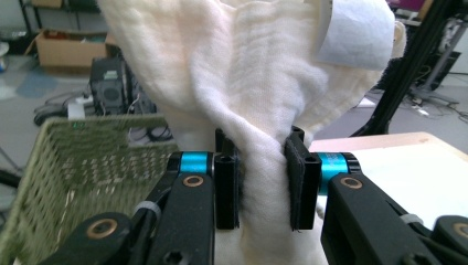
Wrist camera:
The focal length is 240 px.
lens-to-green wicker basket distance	32.6 cm
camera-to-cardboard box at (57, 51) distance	197.1 cm
